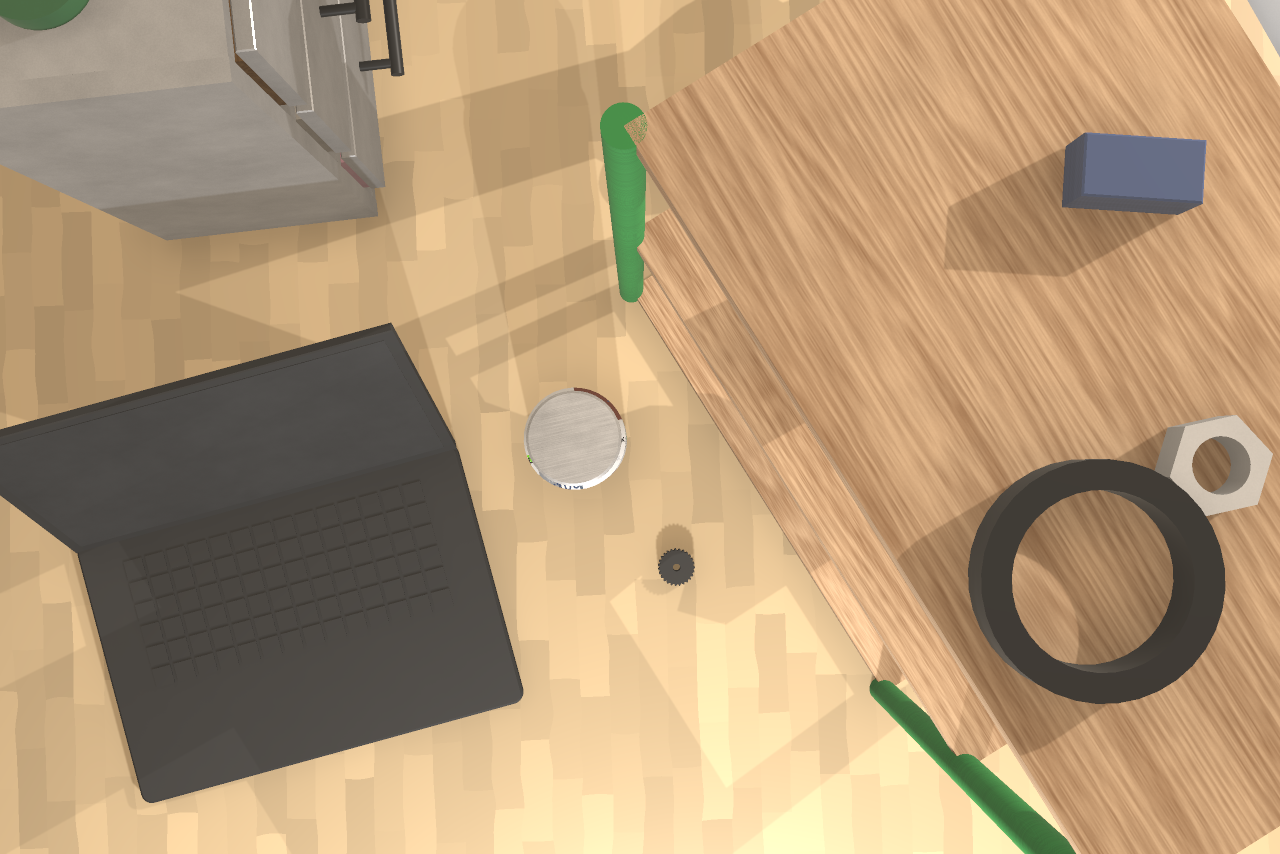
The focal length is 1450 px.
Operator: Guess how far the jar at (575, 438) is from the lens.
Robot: approx. 1.118 m
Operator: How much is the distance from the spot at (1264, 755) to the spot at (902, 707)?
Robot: approx. 0.499 m
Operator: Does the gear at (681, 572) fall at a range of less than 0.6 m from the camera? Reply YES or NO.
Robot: NO
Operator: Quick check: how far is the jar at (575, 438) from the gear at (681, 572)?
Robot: approx. 0.187 m
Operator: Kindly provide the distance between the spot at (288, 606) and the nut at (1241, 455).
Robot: approx. 0.849 m
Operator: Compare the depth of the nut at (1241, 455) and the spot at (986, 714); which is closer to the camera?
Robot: the nut at (1241, 455)
